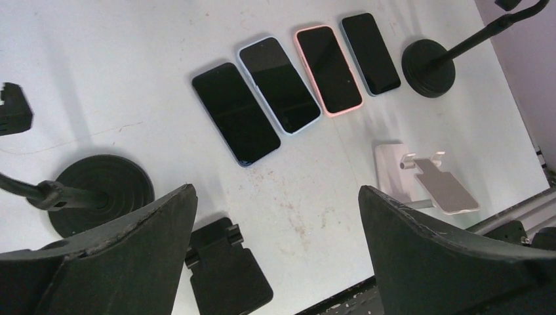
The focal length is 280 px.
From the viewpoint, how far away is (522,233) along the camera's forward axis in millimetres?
513

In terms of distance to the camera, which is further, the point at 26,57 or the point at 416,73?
the point at 416,73

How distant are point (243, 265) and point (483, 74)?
23.84 inches

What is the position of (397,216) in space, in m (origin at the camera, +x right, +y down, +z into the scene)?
(0.042, 0.021, 0.101)

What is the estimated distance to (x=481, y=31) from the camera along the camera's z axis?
421 mm

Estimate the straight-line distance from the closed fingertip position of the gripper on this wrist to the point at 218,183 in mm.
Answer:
251

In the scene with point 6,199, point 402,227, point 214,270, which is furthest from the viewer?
point 6,199

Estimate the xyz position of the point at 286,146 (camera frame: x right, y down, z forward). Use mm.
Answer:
(10, -18, 423)

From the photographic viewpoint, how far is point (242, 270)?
0.288 m

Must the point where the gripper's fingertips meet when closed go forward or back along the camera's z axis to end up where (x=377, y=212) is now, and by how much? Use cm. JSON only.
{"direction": "back", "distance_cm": 2.7}

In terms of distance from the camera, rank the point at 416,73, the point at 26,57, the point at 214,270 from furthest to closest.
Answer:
the point at 416,73
the point at 26,57
the point at 214,270

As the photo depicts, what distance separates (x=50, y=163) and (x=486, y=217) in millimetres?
686

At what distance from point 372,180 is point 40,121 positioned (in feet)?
1.520

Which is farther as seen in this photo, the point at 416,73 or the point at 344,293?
the point at 416,73

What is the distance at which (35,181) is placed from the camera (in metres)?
0.327

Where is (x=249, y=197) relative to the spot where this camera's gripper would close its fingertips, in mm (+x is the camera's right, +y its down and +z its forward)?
(-40, 38, 245)

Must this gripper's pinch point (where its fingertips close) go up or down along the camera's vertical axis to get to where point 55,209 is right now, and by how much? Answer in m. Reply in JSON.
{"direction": "down", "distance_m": 0.023}

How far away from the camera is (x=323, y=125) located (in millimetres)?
447

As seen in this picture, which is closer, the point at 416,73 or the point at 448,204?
the point at 448,204

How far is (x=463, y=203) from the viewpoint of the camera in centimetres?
35.5

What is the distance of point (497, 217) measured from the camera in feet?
1.705

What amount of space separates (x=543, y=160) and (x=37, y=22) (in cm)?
95.5

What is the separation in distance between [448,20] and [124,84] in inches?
24.22

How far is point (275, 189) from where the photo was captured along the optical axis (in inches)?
16.02

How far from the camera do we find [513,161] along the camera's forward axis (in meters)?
0.556

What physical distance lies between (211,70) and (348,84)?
218mm

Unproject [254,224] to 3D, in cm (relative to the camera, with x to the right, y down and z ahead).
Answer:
(-3.5, 9.1, 39.0)
